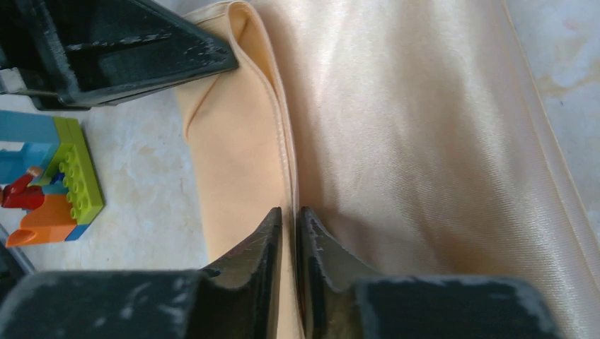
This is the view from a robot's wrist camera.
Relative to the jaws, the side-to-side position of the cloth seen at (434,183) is 5.7 cm to the right.
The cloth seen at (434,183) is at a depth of 12.1 cm.
